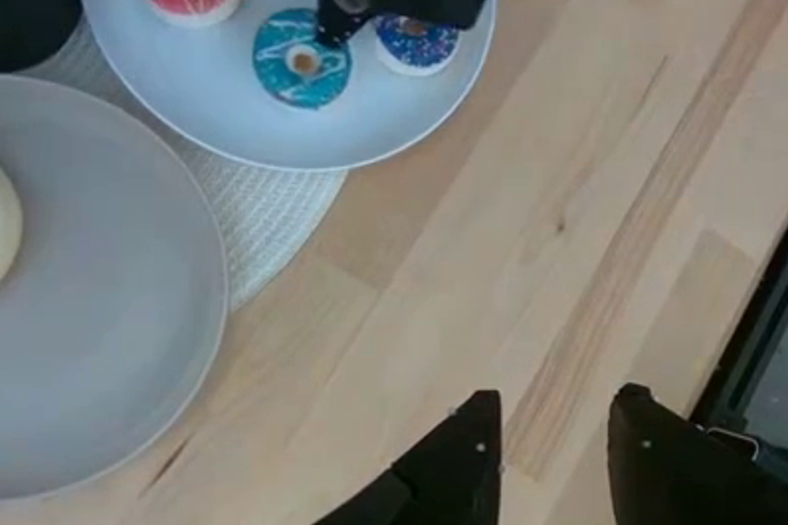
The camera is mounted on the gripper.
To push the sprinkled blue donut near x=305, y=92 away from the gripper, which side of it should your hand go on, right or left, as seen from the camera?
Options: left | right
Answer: right
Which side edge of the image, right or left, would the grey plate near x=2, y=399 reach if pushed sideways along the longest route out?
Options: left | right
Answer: right
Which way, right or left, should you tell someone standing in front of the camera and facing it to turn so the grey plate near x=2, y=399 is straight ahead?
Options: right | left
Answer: right
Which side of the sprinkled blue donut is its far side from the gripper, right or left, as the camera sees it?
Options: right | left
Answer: left
